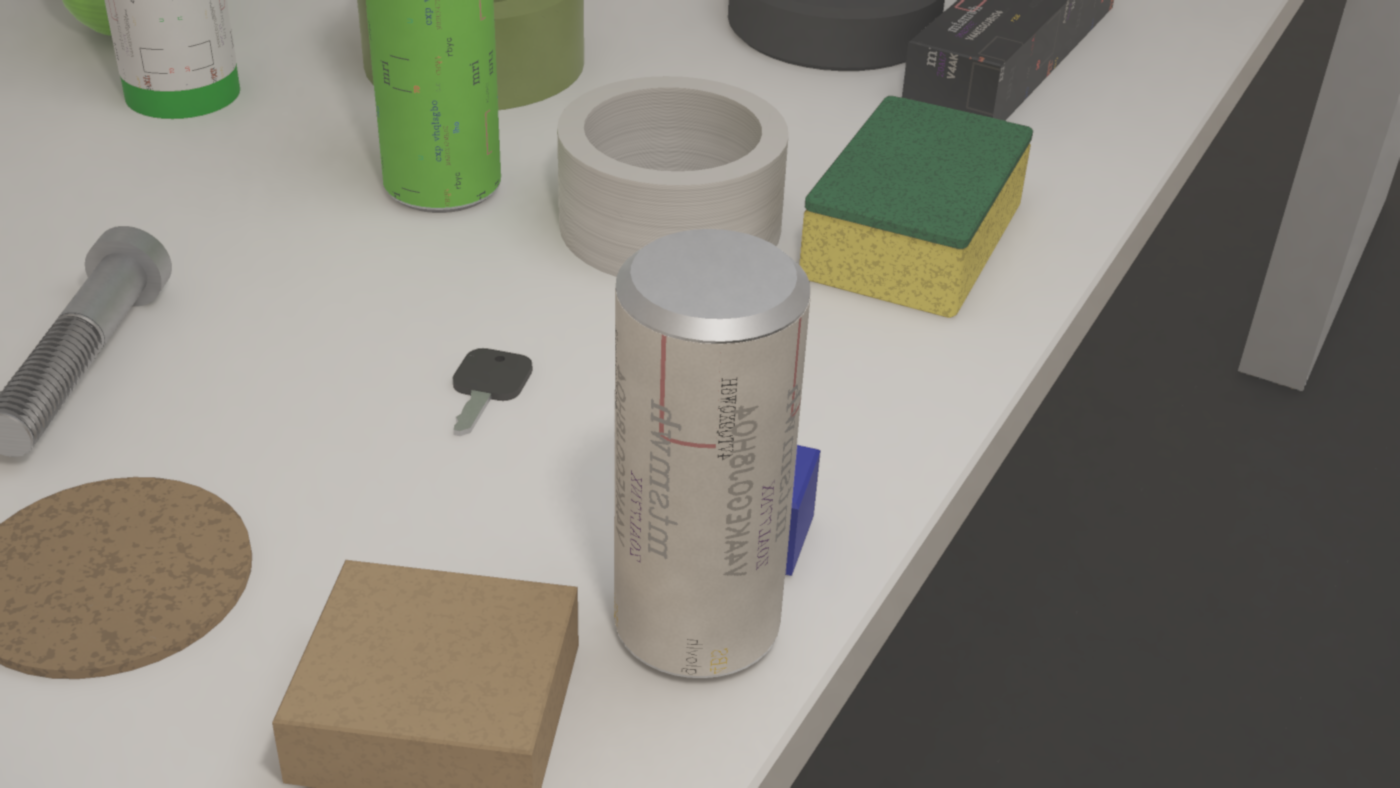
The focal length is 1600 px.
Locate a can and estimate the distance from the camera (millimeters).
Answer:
(705, 447), 435 millimeters

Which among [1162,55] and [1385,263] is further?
[1385,263]

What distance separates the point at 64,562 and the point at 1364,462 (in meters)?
1.908

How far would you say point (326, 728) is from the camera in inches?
17.29

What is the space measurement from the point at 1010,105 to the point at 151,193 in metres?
0.412

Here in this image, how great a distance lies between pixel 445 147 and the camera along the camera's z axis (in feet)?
2.256

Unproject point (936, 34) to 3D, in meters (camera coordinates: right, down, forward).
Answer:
(0.116, -0.177, 0.786)

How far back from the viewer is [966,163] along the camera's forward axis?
0.682 metres

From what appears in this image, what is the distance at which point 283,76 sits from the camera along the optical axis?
812 millimetres

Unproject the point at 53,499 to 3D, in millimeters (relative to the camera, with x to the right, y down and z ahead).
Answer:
(-220, 36, 544)

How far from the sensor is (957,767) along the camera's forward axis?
1.664 m

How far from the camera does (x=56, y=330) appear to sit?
1.930 ft

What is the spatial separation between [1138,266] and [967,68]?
1.778m

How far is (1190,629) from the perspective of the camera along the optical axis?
6.029 ft

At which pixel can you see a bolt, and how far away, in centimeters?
(81, 332), 59.2 centimeters

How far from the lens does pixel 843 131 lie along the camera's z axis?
2.579 feet

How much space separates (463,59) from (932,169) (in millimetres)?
202

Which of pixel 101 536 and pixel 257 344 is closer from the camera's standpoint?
pixel 101 536

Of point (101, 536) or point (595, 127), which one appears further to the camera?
point (595, 127)
